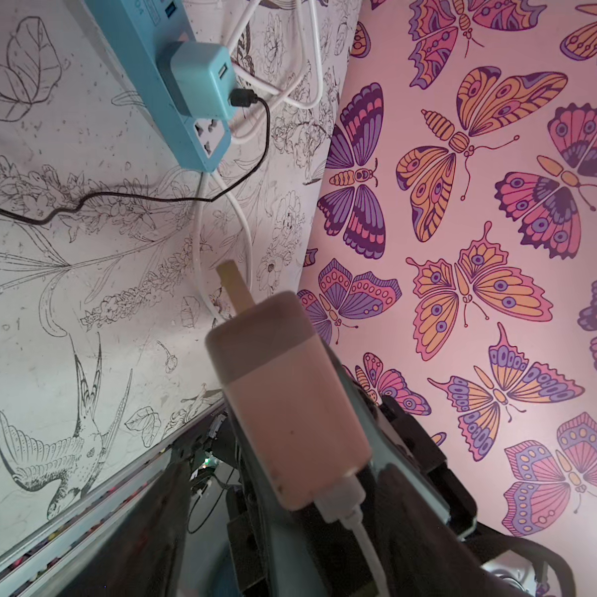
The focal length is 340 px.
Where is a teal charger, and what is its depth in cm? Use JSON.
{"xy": [200, 63], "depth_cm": 21.7}
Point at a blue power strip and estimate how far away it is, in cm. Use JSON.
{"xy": [141, 26], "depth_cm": 21.2}
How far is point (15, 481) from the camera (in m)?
0.250
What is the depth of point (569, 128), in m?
0.564
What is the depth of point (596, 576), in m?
0.636
